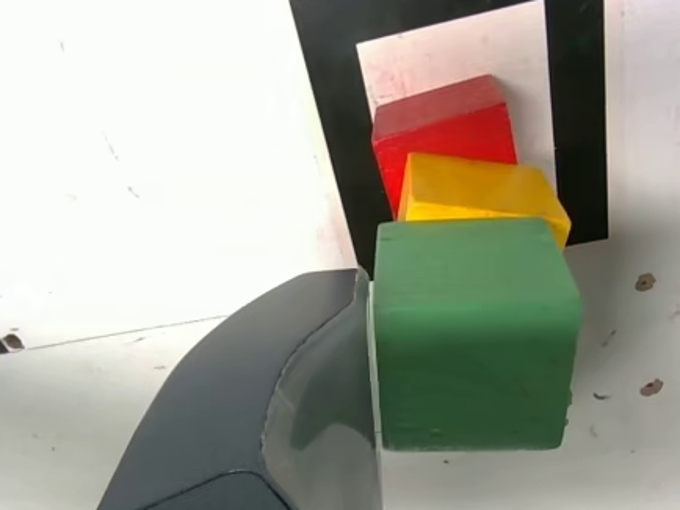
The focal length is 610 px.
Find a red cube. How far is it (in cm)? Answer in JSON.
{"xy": [442, 121], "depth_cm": 17.5}
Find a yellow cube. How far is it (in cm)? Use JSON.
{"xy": [478, 190], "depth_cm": 15.8}
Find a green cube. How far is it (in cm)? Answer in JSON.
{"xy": [475, 333], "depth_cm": 11.7}
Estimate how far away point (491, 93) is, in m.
0.185
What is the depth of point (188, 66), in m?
0.209
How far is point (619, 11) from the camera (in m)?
0.193
